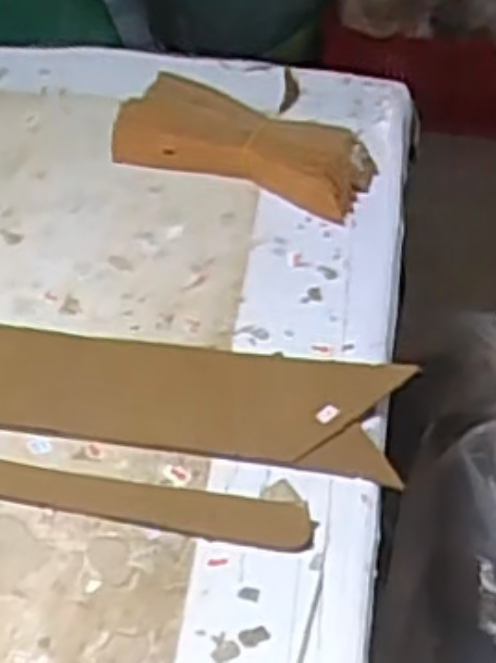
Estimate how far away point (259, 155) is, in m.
0.54
